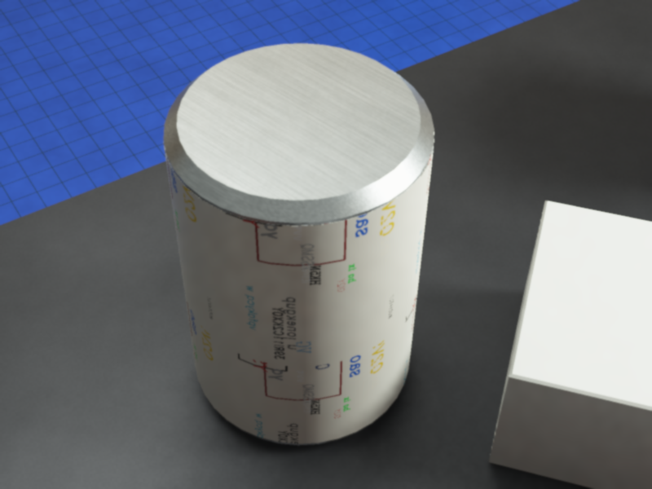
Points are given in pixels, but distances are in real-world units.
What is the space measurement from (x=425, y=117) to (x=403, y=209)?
28 mm

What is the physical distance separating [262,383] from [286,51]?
0.099 metres

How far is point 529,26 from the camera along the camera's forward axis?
49.5cm

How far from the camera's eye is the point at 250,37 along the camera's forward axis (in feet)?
5.524

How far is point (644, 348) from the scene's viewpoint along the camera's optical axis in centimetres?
30.0

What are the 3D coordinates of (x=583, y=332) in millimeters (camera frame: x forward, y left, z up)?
(304, -77, -26)

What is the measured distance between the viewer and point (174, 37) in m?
1.682

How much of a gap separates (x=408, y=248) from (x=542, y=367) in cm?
5.4

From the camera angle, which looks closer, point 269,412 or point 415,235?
point 415,235

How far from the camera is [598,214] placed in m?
0.339

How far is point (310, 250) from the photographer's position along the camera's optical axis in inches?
10.27

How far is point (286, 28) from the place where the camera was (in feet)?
5.589

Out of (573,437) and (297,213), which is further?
(573,437)

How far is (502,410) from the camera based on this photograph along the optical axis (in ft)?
1.004

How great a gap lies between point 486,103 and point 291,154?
210mm

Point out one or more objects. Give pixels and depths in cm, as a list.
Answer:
- can (300, 235): 25.7 cm

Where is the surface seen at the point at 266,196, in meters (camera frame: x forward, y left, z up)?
(0.254, 0.015, 0.012)

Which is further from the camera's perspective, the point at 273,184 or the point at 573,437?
the point at 573,437
